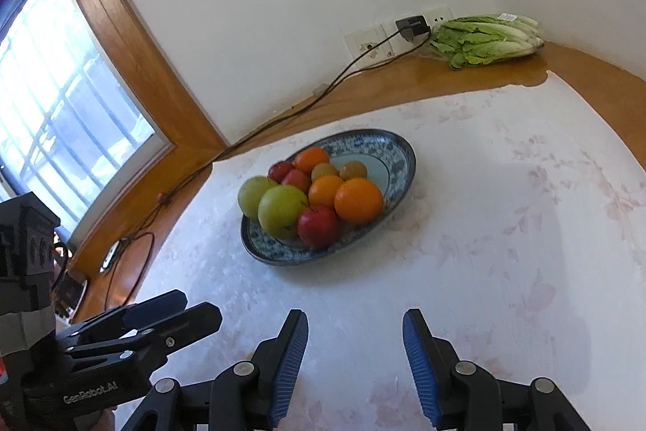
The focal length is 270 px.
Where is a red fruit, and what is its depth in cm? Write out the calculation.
Location: (317, 225)
Opposite edges: (311, 206), (324, 247)
Size in the image = √((324 − 311)² + (247 − 206)²) = 43 px
True size ≈ 3.2 cm
Depth = focal length × true size ÷ size in the image = 270 × 3.2 ÷ 43 = 20.1 cm
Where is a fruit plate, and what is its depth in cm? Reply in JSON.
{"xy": [387, 154], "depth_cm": 25.1}
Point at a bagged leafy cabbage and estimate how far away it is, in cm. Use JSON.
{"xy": [481, 39], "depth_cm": 32.6}
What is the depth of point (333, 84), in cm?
50.3
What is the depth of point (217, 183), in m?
0.410
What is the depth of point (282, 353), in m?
0.087
